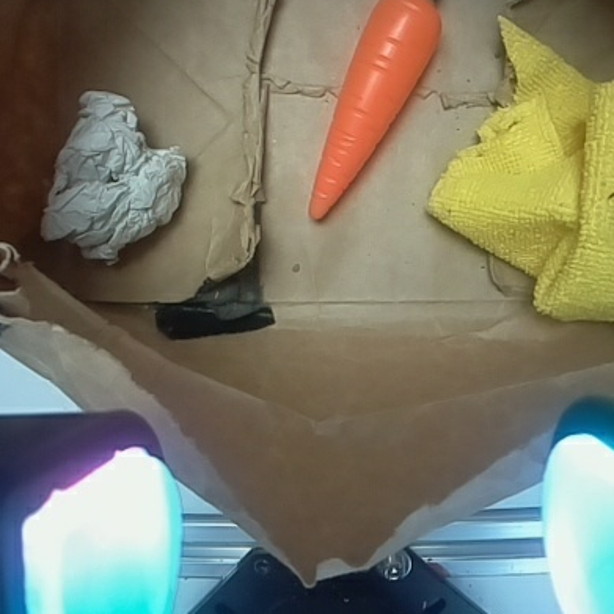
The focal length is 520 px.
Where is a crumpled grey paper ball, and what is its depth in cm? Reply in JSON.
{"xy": [112, 176], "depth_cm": 19.7}
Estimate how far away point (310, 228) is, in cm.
21.3
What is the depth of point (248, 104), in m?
0.21
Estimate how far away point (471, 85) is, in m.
0.21
